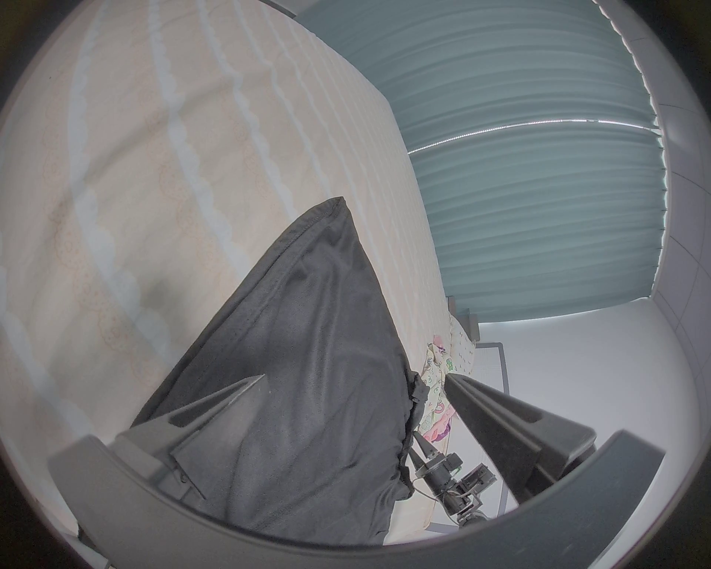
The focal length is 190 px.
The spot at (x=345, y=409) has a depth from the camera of 209 mm.
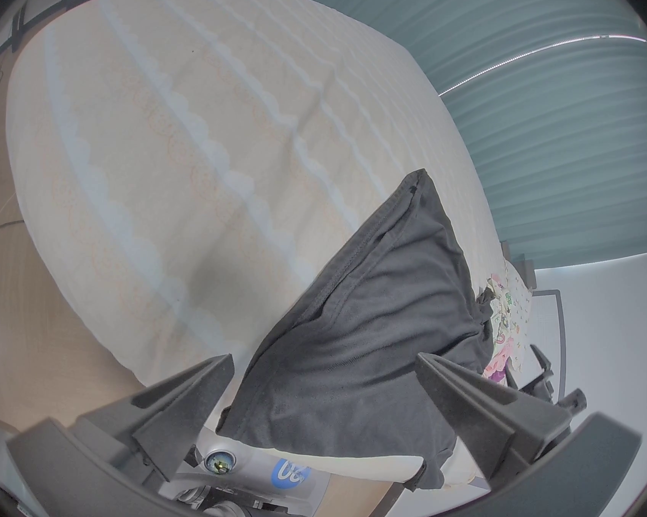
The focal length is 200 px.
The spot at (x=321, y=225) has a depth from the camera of 169 mm.
